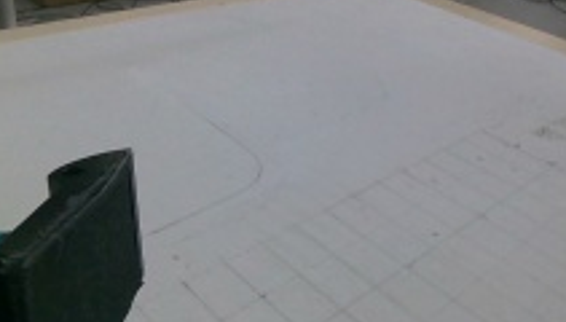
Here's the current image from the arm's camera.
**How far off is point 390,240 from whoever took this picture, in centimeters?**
The estimated depth of point 390,240 from the camera is 25.7 centimeters.

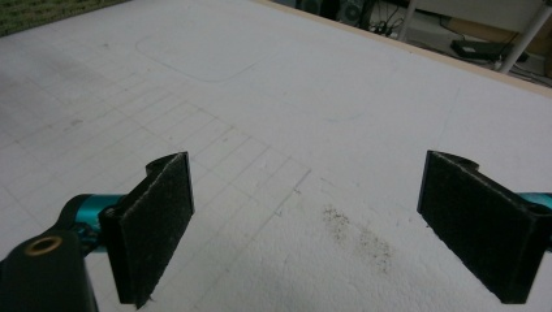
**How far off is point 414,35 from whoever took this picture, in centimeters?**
The estimated depth of point 414,35 from the camera is 203.6 centimeters.

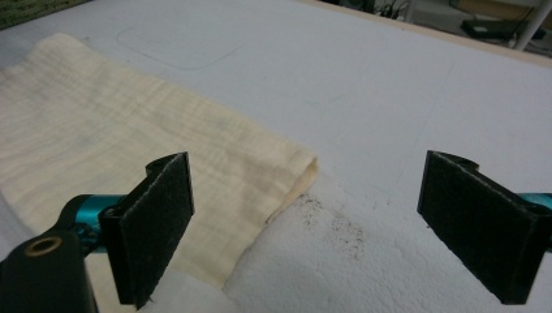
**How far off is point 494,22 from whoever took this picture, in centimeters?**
The estimated depth of point 494,22 from the camera is 180.2 centimeters.

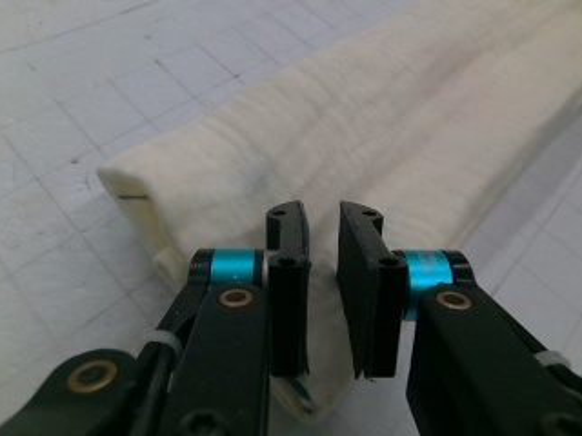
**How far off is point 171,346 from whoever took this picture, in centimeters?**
The estimated depth of point 171,346 from the camera is 6.4 centimeters.

